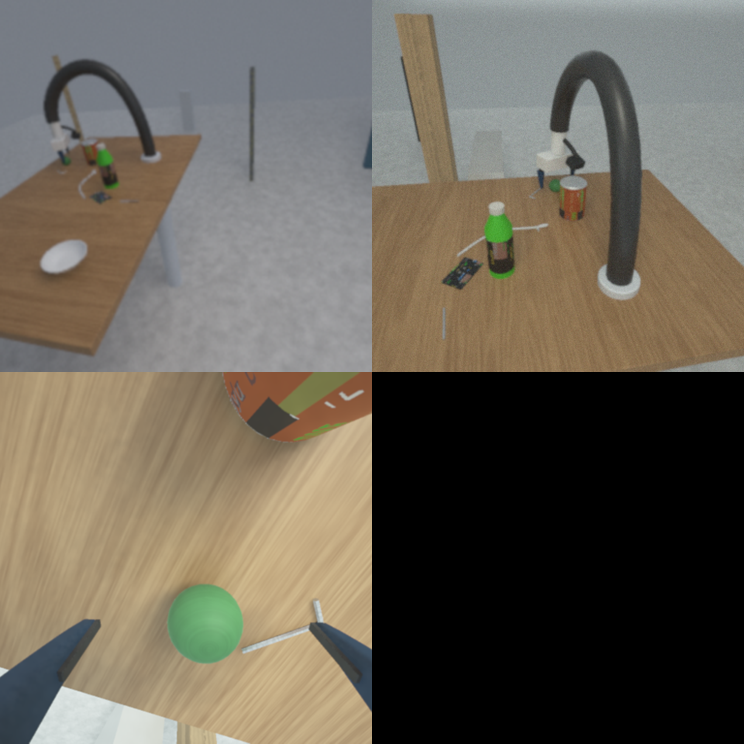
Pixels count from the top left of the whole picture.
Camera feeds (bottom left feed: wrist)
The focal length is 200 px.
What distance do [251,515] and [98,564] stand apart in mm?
99

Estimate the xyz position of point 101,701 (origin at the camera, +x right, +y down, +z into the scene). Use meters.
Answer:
(-0.554, 0.957, 1.337)

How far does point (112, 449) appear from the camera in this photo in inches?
4.13

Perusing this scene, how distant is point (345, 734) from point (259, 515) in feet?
0.775

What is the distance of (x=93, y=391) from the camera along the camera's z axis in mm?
97

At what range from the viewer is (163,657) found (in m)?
0.150

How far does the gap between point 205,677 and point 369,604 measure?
13.5cm

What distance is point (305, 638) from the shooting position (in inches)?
5.71

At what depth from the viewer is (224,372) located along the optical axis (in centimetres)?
8.8

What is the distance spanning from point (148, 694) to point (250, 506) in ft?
0.542

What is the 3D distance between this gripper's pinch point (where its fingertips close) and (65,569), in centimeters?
9.4

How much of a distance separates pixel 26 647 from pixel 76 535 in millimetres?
95

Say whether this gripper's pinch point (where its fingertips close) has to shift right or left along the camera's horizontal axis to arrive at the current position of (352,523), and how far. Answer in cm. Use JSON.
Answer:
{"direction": "right", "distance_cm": 9.3}

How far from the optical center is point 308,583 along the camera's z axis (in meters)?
0.130

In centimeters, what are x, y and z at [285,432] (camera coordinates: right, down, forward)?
(4.5, -5.6, 8.5)

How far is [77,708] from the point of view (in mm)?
1354

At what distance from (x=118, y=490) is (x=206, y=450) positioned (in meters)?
0.053

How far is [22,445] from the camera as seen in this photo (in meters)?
0.105

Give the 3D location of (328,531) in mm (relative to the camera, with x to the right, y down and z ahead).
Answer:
(90, -16, 118)

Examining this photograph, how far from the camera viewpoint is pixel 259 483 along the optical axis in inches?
4.31
